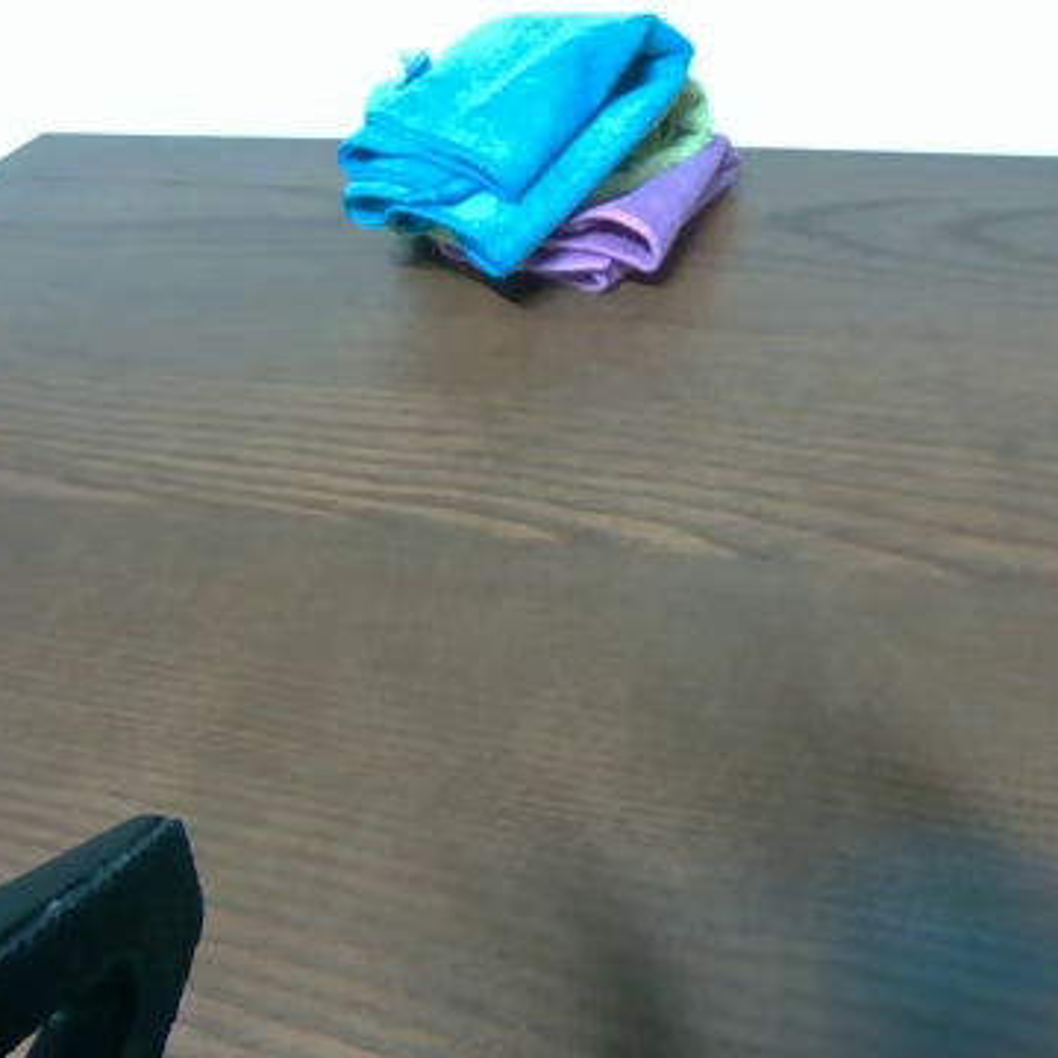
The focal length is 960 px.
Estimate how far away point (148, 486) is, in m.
0.371
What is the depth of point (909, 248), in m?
0.480
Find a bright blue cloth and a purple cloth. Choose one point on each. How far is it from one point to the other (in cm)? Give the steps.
Bright blue cloth: pixel (506, 127), depth ≈ 40.1 cm
Purple cloth: pixel (609, 245), depth ≈ 44.2 cm
Offset across the image ≈ 5.7 cm
Depth offset = 44.2 - 40.1 = 4.1 cm
Distance = √(offset across the image² + depth offset²) = √(5.7² + 4.1²) = 7.0 cm
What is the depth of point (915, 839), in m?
0.248
